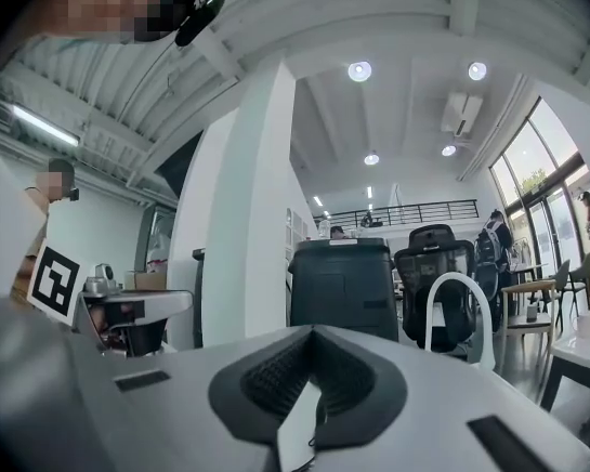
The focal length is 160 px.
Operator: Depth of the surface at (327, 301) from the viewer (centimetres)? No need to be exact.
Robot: About 72 cm.
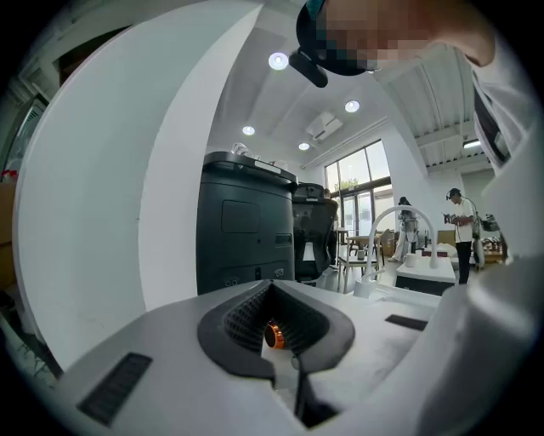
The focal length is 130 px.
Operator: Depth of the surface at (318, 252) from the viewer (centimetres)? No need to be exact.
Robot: About 106 cm.
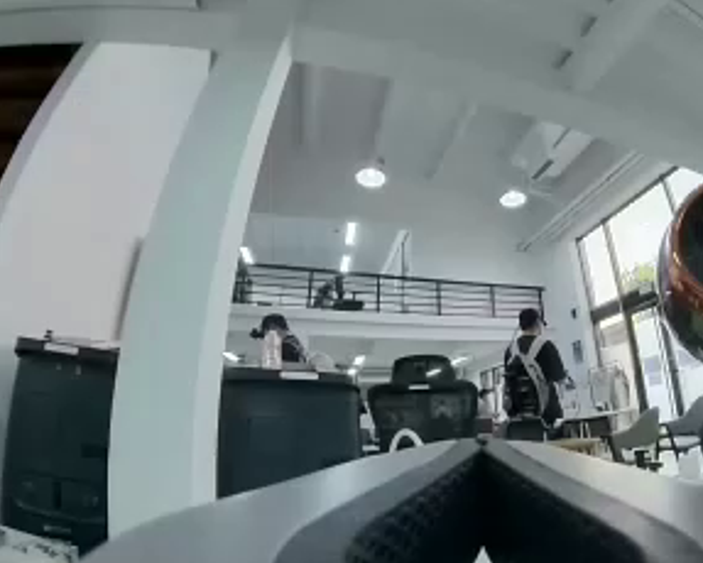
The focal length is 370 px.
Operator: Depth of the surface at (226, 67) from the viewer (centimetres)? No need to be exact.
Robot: About 129 cm.
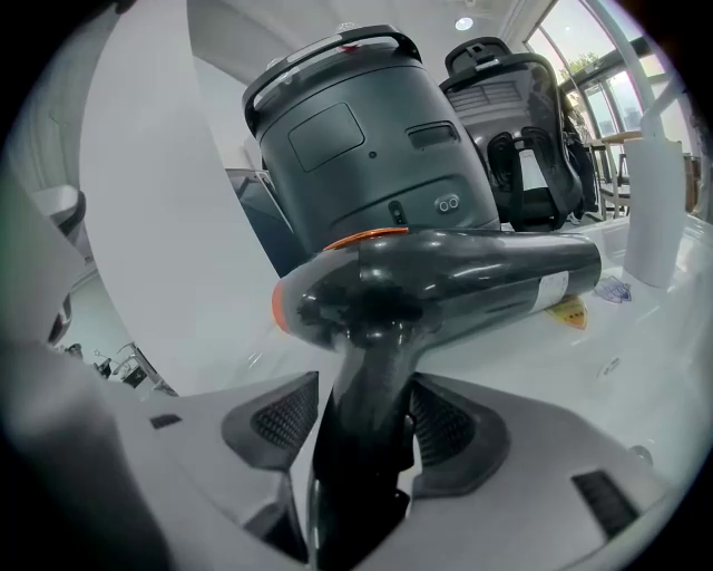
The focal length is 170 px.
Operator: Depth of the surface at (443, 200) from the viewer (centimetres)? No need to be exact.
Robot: About 33 cm.
